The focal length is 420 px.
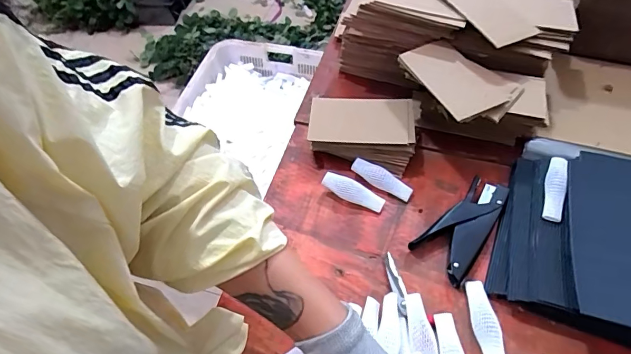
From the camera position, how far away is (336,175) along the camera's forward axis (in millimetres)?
577

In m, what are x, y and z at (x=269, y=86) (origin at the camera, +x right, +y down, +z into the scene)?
(-0.183, -0.359, 1.670)

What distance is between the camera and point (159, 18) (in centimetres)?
230.7

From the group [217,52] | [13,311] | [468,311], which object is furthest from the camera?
[217,52]

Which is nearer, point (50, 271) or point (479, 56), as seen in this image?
point (50, 271)

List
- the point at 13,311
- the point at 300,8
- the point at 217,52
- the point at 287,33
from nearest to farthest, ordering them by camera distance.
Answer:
1. the point at 13,311
2. the point at 217,52
3. the point at 287,33
4. the point at 300,8

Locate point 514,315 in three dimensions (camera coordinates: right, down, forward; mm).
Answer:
(227, 158, 481)

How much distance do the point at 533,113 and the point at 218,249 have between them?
454 millimetres

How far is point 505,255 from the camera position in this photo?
515 mm

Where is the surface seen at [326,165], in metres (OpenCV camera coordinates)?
(0.017, -0.017, 0.614)

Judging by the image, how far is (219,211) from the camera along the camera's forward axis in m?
0.31

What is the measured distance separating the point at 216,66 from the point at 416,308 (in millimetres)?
1388

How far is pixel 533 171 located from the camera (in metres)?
0.56

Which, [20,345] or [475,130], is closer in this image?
[20,345]

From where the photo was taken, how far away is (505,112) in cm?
55.7

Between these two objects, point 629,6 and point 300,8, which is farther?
point 300,8

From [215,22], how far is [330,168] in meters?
1.76

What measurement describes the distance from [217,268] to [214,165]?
78 mm

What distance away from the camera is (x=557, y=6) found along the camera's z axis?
0.63 metres

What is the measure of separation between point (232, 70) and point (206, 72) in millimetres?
103

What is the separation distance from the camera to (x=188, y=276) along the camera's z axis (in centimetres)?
30.8

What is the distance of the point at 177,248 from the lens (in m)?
0.30

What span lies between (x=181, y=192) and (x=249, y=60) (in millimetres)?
1448
